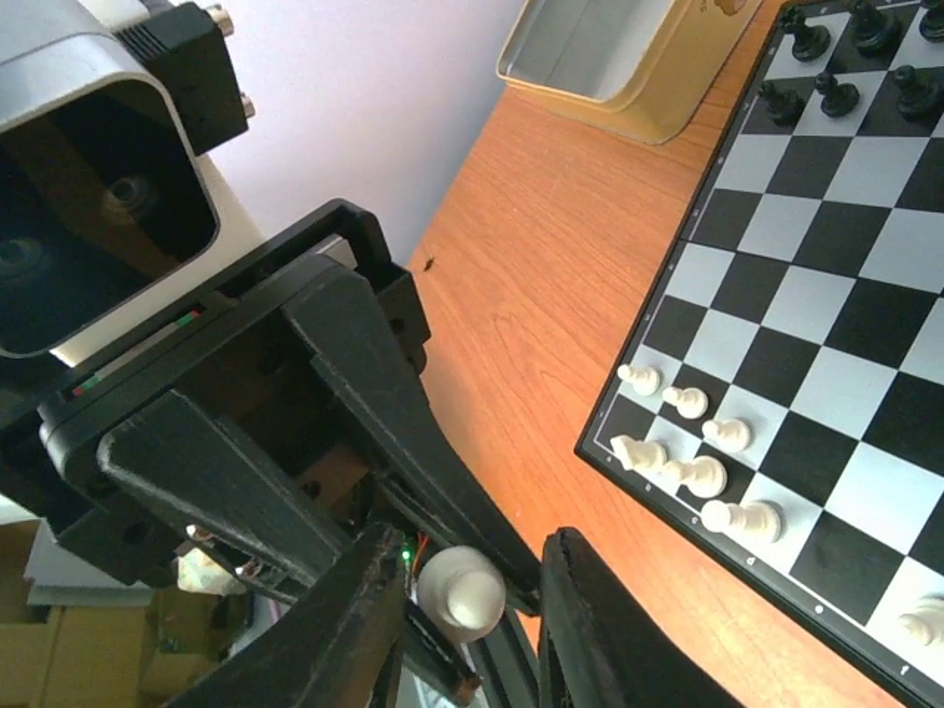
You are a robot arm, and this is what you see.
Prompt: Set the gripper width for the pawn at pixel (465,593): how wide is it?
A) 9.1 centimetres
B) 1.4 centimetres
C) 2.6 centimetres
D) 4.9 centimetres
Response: B

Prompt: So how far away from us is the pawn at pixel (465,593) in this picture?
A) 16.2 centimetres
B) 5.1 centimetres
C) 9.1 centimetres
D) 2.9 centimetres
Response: C

